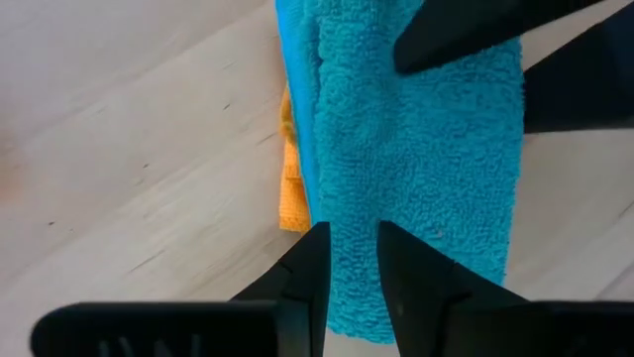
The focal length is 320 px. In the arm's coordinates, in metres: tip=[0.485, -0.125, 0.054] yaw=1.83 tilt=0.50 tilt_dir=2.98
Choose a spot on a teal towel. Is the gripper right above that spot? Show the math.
Teal towel: pixel (410, 139)
Going straight down, the gripper lands at: (338, 235)
Offset right in the image ~ 0.026 m
Offset up in the image ~ 0.036 m
Image right, in the arm's axes = (cos(yaw), sin(yaw)) = (cos(1.83), sin(1.83)) = (-0.256, 0.967)
Image up, in the arm's axes = (-sin(yaw), cos(yaw)) = (-0.967, -0.256)
Move = offset right * image right + offset up * image up = 0.026 * (-0.256, 0.967) + 0.036 * (-0.967, -0.256) = (-0.041, 0.016) m
Target = tip + move = (0.485, -0.125) + (-0.041, 0.016) = (0.444, -0.109) m
Distance to move = sqrt((-0.041)**2 + 0.016**2) = 0.044 m
Lined up (within 0.02 m)? 0.044 >= 0.02, so no
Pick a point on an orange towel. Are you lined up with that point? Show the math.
Orange towel: pixel (293, 206)
Going straight down, the gripper lands at: (338, 235)
Offset right in the image ~ -0.013 m
Offset up in the image ~ 0.012 m
Image right, in the arm's axes = (cos(yaw), sin(yaw)) = (cos(1.83), sin(1.83)) = (-0.256, 0.967)
Image up, in the arm's axes = (-sin(yaw), cos(yaw)) = (-0.967, -0.256)
Move = offset right * image right + offset up * image up = -0.013 * (-0.256, 0.967) + 0.012 * (-0.967, -0.256) = (-0.008, -0.016) m
Target = tip + move = (0.485, -0.125) + (-0.008, -0.016) = (0.477, -0.141) m
Distance to move = sqrt((-0.008)**2 + (-0.016)**2) = 0.018 m
Lined up (within 0.02 m)? 0.018 < 0.02, so yes
